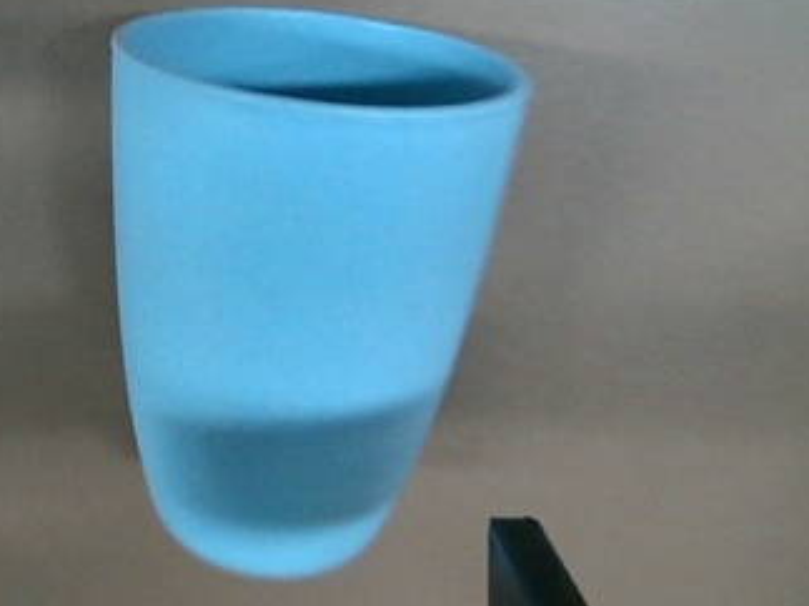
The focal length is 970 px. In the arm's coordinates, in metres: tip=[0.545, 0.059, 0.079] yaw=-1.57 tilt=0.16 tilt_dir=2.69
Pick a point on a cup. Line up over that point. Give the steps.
Cup: pixel (309, 159)
Going straight down, the gripper lands at: (224, 445)
Gap right in the picture ≈ 0.017 m
Gap up in the picture ≈ 0.061 m
Picture right, in the arm's axes = (cos(yaw), sin(yaw)) = (cos(-1.57), sin(-1.57)) = (0.001, -1.000)
Picture up, in the arm's axes = (-sin(yaw), cos(yaw)) = (1.000, 0.001)
Move = gap right * picture right + gap up * picture up = 0.017 * (0.001, -1.000) + 0.061 * (1.000, 0.001) = (0.061, -0.017) m
Goal = tip + move = (0.545, 0.059) + (0.061, -0.017) = (0.606, 0.042) m
Length of the move = sqrt(0.061^2 + (-0.017)^2) = 0.063 m
Lined up to begin with (within 0.02 m)? 0.063 >= 0.02, so no
